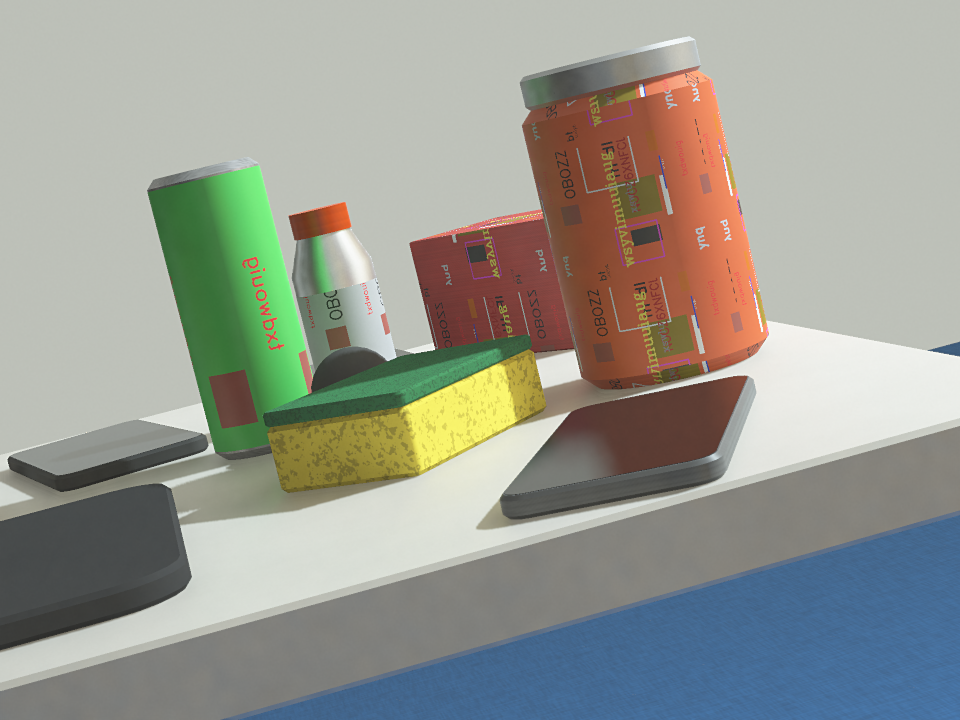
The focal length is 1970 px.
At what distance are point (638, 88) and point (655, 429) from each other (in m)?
0.192

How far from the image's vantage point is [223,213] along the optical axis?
890 mm

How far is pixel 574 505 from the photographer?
0.619 metres

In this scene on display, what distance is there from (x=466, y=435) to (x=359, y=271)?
0.762ft

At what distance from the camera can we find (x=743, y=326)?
2.735ft

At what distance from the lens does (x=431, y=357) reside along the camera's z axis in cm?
83.2

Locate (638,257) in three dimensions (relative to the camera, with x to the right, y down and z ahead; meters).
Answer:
(0.066, -0.043, 0.819)

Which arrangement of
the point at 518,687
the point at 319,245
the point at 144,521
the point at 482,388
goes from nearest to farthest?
1. the point at 144,521
2. the point at 482,388
3. the point at 319,245
4. the point at 518,687

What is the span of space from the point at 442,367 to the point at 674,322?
0.104 meters

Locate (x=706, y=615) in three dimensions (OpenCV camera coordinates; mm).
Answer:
(407, 460, 3548)

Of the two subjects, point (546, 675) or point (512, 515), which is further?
point (546, 675)

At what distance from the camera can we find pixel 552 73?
2.697ft

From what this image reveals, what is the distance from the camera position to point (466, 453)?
77.6 centimetres

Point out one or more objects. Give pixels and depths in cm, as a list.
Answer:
- bottle (336,285): 98.7 cm
- sponge (404,415): 74.6 cm

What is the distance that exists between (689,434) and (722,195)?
0.664 feet

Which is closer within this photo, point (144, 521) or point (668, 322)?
point (144, 521)

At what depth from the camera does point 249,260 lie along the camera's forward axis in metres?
0.895

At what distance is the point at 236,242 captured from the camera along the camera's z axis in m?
0.892
